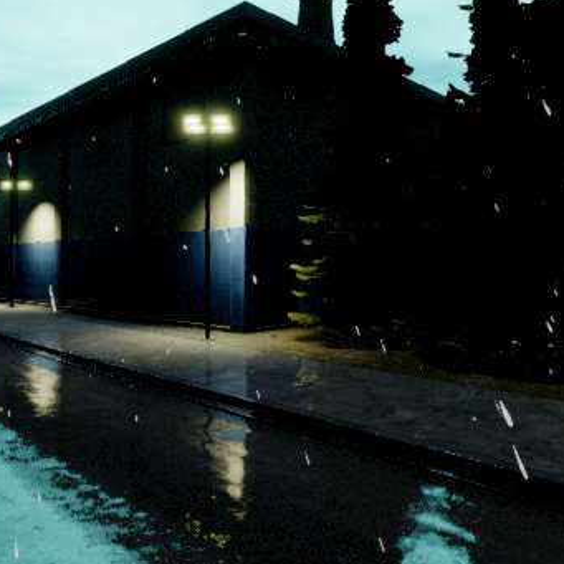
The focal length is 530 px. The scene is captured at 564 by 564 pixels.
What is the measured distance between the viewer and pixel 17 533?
6.90 metres

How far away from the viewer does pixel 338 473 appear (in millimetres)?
9210

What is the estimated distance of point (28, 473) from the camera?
8.83 meters

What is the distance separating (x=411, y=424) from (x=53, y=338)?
17.2 metres

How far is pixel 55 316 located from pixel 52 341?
1085 cm

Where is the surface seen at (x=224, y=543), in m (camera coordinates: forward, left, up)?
(6.86, 0.77, -3.32)

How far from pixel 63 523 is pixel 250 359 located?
11.2 meters

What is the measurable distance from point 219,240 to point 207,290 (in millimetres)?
4689

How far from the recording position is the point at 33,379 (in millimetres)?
15870

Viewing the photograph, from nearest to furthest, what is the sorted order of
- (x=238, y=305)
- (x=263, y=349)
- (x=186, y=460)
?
(x=186, y=460)
(x=263, y=349)
(x=238, y=305)

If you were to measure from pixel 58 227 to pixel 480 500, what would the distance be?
3755 cm

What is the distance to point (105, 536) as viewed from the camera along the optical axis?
6909mm

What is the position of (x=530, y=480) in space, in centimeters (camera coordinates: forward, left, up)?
(863, -377, -304)

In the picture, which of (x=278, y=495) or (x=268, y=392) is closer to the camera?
(x=278, y=495)

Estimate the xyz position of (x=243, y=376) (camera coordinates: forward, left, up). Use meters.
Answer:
(15.57, 1.19, -2.74)

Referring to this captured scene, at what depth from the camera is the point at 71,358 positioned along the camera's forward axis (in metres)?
18.8

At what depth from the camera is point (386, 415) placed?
11773 millimetres

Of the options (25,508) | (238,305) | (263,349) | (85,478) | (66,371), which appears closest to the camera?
(25,508)

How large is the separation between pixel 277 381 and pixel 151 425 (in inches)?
172

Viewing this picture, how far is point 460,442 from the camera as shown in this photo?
33.3 ft

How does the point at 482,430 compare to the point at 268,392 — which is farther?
the point at 268,392

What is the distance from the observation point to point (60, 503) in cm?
779
